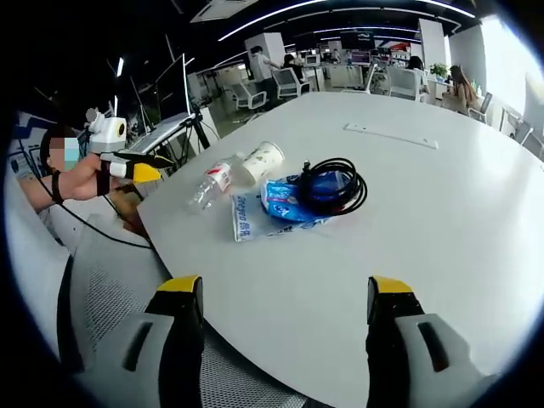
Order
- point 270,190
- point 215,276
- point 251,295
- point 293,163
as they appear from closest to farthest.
point 251,295 → point 215,276 → point 270,190 → point 293,163

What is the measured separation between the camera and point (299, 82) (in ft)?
8.05

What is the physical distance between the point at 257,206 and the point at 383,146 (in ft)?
1.11

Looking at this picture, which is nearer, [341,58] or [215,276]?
[215,276]

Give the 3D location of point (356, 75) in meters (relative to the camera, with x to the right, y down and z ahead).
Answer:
(1.719, -2.784, 3.072)

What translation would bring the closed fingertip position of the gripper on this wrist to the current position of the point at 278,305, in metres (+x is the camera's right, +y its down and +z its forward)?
(-0.013, 0.070, 0.057)

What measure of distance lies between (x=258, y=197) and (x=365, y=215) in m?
0.19

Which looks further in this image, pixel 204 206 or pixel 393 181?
pixel 204 206

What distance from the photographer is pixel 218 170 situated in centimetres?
35.5

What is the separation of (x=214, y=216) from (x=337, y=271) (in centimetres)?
24.2

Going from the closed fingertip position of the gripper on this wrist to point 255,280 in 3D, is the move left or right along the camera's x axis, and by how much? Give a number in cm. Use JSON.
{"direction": "left", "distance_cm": 4.3}

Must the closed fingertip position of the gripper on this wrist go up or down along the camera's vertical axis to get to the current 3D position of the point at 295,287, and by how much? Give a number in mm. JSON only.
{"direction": "down", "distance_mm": 52}

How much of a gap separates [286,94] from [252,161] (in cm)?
283.8

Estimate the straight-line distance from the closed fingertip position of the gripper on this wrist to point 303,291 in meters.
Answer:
0.09

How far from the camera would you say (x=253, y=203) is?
315 mm

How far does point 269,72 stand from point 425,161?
3562mm

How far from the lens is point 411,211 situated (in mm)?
231

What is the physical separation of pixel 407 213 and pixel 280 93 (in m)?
3.07

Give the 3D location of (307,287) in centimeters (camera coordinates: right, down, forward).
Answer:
(3.2, 10.6, 19.5)

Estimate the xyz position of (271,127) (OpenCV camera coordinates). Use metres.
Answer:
(-0.031, -0.260, 0.623)

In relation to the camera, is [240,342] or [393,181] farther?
[393,181]

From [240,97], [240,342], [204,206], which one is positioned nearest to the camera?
[240,342]

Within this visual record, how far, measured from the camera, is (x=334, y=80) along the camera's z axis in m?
4.26

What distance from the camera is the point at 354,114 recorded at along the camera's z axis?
1.896 feet

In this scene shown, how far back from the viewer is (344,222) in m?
0.25

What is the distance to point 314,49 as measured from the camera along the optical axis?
10.093 ft

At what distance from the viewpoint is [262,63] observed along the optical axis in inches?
108.66
